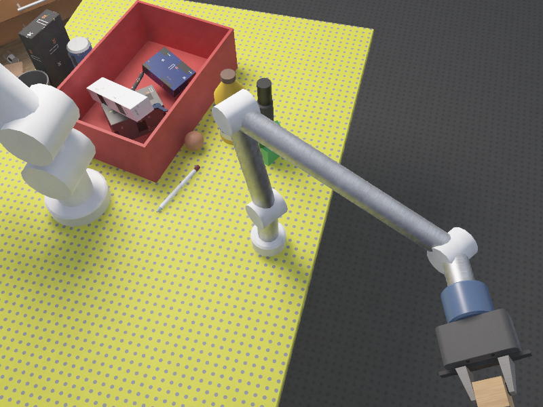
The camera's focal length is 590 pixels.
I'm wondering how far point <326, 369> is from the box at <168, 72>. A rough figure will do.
0.9 m
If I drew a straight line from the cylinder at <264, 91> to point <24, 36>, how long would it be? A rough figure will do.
0.6 m
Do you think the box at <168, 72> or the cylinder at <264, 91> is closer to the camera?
the cylinder
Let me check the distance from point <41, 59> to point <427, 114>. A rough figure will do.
1.4 m
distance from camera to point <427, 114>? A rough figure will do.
2.2 m
